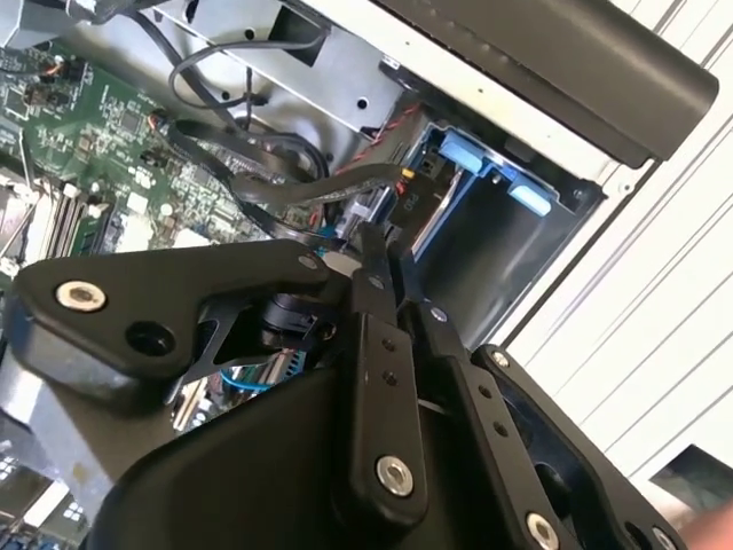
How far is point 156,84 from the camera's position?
1.027ft

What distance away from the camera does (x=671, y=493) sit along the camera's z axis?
0.620 metres

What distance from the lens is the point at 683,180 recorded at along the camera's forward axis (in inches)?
12.20

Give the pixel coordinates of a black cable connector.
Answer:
(410, 196)

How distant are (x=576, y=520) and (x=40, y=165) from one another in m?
0.392

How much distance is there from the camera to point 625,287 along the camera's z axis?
34.4cm

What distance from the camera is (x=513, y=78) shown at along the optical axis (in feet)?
0.479

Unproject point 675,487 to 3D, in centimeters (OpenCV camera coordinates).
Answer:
(43.8, 30.3, 63.3)

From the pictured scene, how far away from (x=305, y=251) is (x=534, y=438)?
0.233 ft

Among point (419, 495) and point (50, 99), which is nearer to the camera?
point (419, 495)

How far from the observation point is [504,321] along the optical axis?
7.37 inches

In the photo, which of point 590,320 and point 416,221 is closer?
point 416,221

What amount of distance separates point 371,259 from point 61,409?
3.60 inches

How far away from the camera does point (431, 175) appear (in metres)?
0.177

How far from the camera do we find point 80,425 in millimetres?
63

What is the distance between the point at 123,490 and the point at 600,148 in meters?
0.162

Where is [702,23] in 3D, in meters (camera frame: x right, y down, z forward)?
(0.205, -0.151, 0.272)
